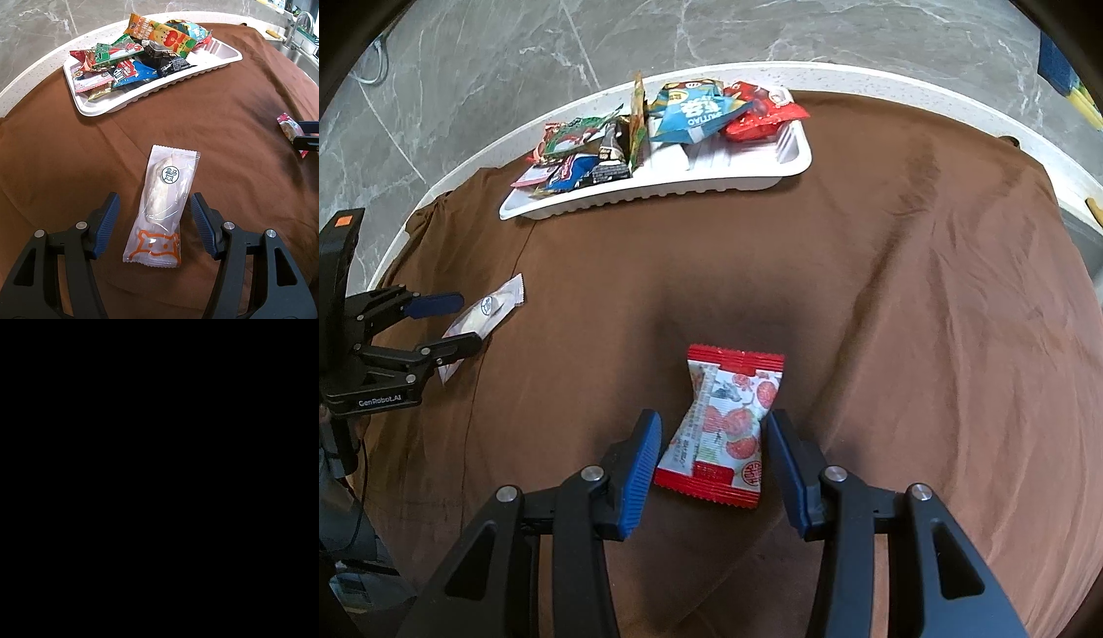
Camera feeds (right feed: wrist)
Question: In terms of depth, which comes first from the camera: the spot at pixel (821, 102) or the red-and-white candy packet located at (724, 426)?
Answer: red-and-white candy packet located at (724, 426)

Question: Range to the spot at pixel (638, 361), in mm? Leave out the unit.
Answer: 155

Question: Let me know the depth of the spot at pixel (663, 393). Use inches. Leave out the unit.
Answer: 5.7

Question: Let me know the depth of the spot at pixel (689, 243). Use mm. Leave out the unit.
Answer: 184

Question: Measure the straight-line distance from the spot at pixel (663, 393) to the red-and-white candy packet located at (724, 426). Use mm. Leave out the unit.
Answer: 40

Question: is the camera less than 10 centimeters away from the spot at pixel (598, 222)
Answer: No.

